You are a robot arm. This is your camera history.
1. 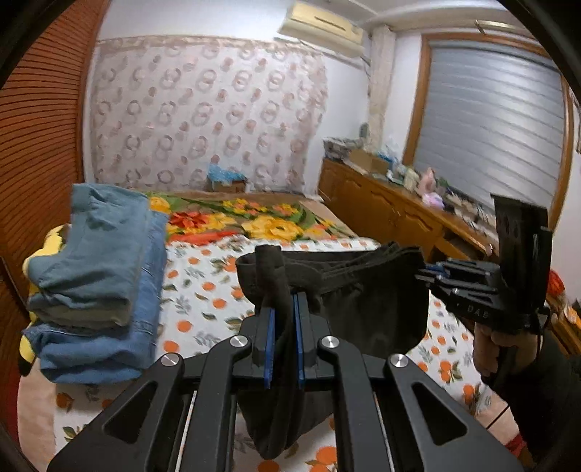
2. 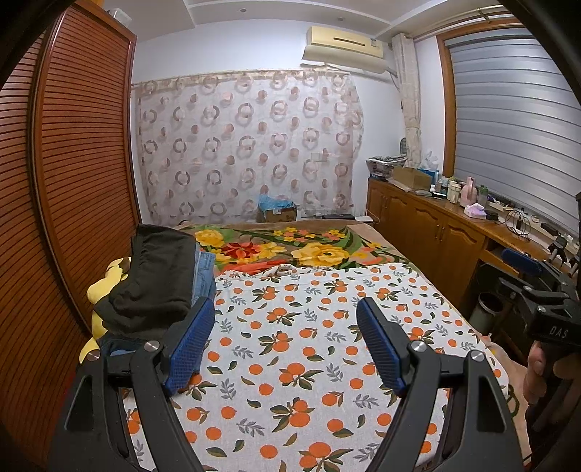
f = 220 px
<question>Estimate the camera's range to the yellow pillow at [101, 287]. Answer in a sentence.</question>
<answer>It's roughly 0.50 meters from the lens.</answer>
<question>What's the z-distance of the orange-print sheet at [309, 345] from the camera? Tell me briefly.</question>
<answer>Roughly 0.34 meters.</answer>
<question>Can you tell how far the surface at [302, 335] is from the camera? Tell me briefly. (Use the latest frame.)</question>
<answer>0.36 meters.</answer>
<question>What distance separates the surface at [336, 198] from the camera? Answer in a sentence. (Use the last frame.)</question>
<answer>It's roughly 2.18 meters from the lens.</answer>
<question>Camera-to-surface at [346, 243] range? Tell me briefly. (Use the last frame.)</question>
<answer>1.30 meters.</answer>
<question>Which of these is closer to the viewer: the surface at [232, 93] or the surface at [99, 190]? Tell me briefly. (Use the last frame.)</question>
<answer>the surface at [99, 190]</answer>
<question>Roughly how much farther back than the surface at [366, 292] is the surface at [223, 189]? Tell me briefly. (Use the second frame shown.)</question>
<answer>Around 1.58 meters, I think.</answer>
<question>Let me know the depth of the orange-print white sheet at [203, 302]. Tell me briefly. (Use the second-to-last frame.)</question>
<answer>About 0.30 meters from the camera.</answer>
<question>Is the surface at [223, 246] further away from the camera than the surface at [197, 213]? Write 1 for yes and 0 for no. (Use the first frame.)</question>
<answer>0</answer>
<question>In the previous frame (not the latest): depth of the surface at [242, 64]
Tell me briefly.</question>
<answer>Depth: 1.46 meters.</answer>
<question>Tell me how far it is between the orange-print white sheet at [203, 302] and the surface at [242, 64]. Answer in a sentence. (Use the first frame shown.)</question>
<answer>It comes to 2.02 meters.</answer>
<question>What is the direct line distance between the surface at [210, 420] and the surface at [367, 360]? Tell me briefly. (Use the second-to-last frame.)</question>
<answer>approx 0.05 meters</answer>
